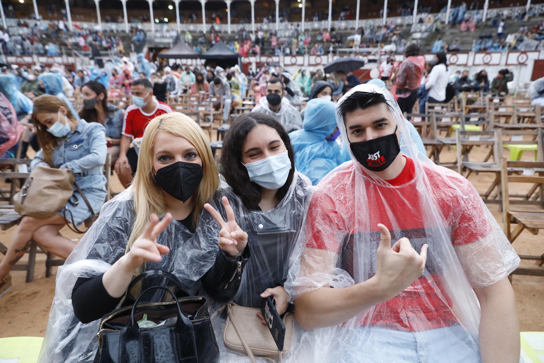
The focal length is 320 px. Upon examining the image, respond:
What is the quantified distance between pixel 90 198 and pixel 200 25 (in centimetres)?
4036

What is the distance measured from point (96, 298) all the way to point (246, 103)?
9864 millimetres

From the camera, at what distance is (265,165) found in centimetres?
167

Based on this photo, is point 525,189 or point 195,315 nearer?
point 195,315

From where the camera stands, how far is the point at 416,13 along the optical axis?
108 ft

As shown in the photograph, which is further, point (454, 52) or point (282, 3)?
point (282, 3)

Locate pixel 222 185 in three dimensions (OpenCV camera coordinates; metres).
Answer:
(-0.28, 0.02, 1.78)

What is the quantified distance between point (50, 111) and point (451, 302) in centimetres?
341

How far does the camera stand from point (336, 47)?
99.2ft

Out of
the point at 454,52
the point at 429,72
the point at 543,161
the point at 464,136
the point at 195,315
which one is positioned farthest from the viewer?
the point at 454,52

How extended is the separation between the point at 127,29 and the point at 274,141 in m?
42.3

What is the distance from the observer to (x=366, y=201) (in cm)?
152

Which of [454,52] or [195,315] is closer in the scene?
[195,315]

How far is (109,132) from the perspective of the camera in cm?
464

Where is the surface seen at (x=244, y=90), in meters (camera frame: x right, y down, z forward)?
(-1.36, -4.45, 15.48)

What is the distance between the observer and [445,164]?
6.51 metres

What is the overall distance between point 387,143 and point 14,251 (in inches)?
131

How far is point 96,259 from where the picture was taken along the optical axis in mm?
1428

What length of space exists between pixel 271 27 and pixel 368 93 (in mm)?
40061

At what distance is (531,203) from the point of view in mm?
4164

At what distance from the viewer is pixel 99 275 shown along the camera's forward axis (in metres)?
1.34

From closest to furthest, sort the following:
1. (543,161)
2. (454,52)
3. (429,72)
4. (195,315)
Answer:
1. (195,315)
2. (543,161)
3. (429,72)
4. (454,52)

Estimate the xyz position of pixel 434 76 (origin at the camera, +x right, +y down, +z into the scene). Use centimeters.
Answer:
(412, -267, 805)
